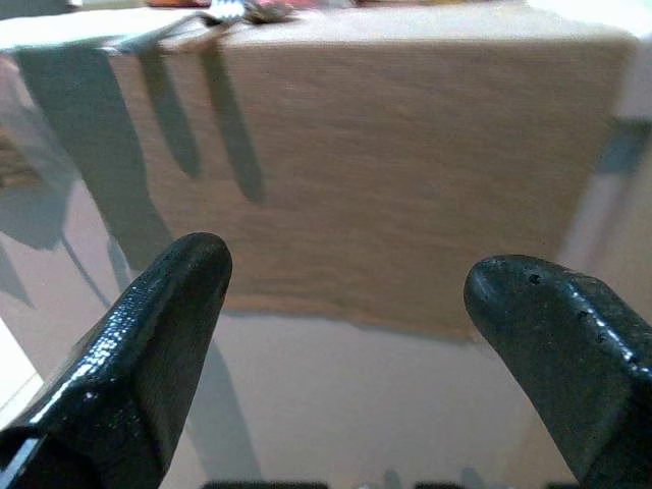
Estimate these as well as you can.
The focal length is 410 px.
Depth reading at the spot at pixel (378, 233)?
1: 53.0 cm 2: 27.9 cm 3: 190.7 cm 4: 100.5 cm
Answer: 2
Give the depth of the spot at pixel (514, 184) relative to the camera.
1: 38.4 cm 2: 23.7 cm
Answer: 2
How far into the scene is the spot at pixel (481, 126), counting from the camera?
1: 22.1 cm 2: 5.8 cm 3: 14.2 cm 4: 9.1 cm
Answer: 1
